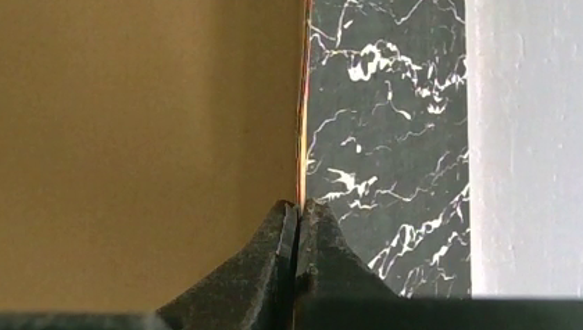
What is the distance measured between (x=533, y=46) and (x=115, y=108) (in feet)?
1.56

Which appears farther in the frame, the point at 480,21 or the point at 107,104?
the point at 480,21

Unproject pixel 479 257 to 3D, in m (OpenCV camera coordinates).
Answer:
(0.202, 0.099, 0.637)

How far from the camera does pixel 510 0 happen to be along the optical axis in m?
0.56

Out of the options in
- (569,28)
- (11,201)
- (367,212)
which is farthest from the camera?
(569,28)

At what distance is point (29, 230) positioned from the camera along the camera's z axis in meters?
0.20

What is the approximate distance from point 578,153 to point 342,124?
270 mm

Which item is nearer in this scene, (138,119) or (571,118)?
(138,119)

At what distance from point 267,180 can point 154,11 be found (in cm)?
6.2

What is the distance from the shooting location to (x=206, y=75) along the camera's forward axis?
17.5 cm

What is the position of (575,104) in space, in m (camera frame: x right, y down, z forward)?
(0.266, -0.056, 0.544)

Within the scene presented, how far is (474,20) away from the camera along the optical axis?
579 millimetres

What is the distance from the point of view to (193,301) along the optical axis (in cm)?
8.6

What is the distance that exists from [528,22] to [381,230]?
0.25 metres

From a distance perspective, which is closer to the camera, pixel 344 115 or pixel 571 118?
pixel 344 115

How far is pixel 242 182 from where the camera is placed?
0.564 ft

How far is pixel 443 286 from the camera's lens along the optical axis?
0.58m

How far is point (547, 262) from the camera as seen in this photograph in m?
0.60

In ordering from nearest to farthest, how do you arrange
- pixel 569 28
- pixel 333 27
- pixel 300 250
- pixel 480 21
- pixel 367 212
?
1. pixel 300 250
2. pixel 333 27
3. pixel 367 212
4. pixel 569 28
5. pixel 480 21

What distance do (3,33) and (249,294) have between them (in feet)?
0.52

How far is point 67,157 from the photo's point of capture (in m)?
0.20

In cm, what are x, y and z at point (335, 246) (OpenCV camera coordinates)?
(0.8, 1.4, 10.8)

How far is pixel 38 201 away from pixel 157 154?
0.05 meters
